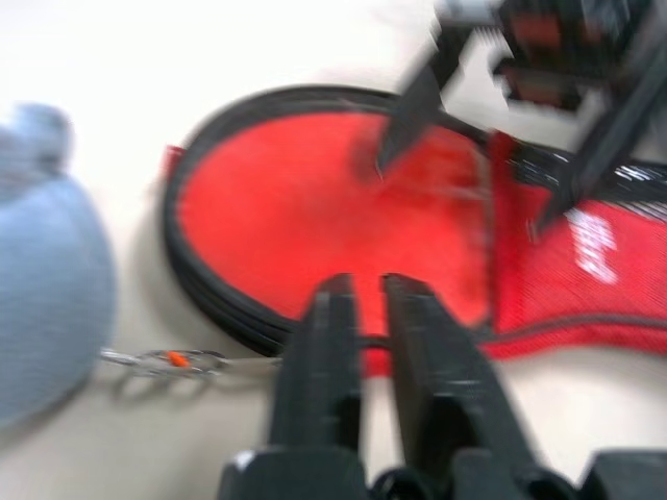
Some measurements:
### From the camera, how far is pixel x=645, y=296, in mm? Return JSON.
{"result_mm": 175}

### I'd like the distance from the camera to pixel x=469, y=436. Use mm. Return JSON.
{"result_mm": 63}

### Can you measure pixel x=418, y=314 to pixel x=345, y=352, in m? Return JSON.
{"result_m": 0.017}

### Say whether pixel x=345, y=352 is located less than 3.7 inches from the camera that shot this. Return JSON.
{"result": true}

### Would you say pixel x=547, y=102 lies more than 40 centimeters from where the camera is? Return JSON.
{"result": false}

